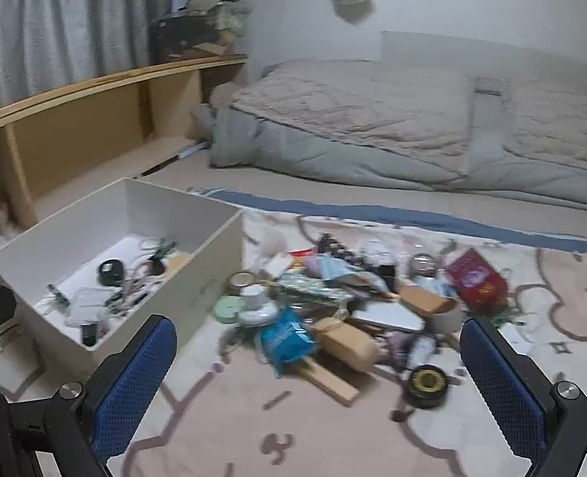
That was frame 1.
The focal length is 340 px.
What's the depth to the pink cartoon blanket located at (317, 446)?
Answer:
about 273 mm
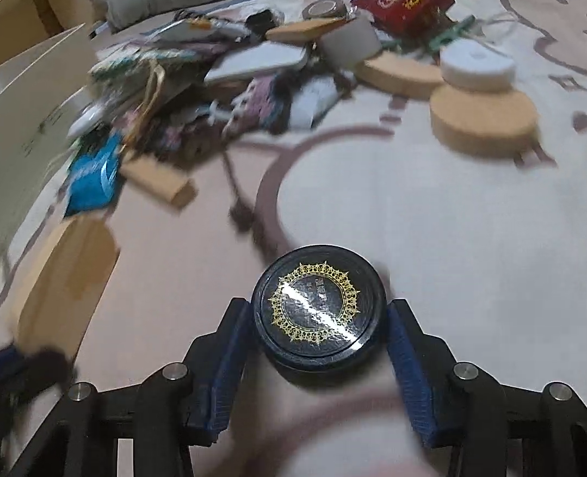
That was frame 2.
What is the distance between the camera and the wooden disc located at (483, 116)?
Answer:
about 152 mm
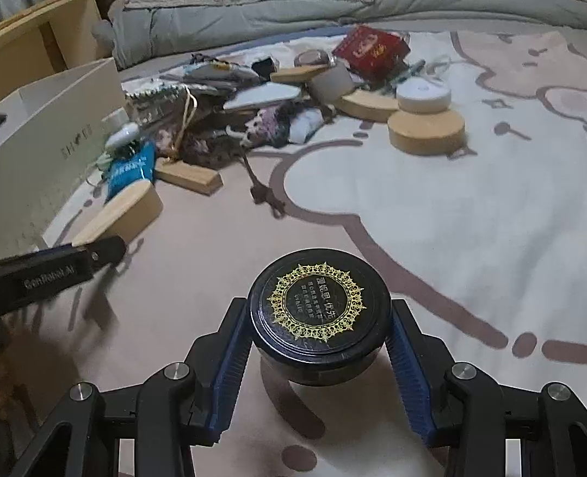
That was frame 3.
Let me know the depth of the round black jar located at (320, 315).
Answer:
about 103 mm
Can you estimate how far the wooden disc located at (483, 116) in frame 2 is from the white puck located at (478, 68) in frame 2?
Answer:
about 37 mm
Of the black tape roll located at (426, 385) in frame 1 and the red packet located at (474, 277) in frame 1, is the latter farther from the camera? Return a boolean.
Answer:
true
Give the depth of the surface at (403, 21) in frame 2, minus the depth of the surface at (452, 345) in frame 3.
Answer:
70 mm
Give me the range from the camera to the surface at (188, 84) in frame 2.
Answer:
about 242 mm
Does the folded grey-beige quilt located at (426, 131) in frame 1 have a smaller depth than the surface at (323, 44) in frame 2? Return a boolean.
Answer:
false
